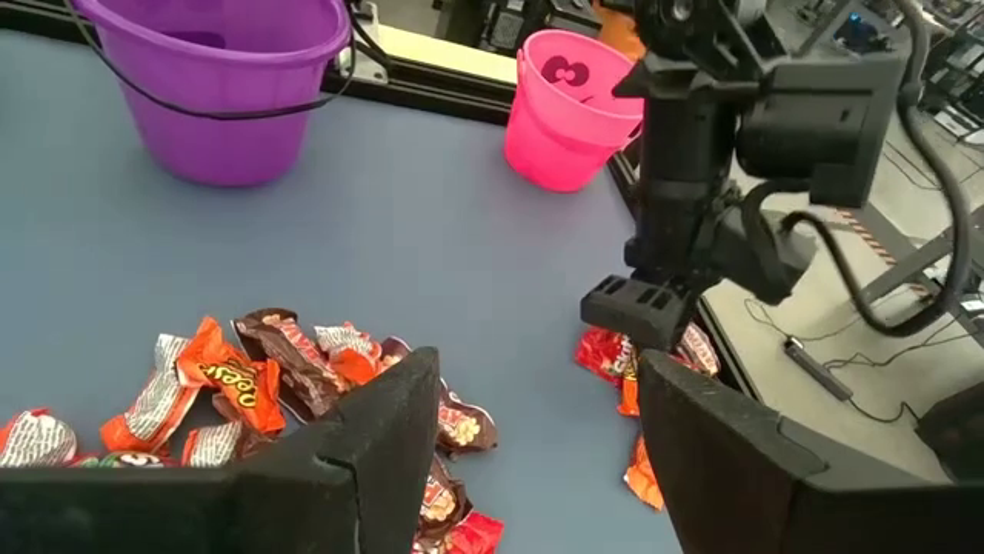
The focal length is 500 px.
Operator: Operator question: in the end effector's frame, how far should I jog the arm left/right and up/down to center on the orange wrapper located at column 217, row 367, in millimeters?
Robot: Left 162mm / down 82mm.
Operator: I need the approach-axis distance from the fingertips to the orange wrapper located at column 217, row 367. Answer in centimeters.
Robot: 13.8cm.
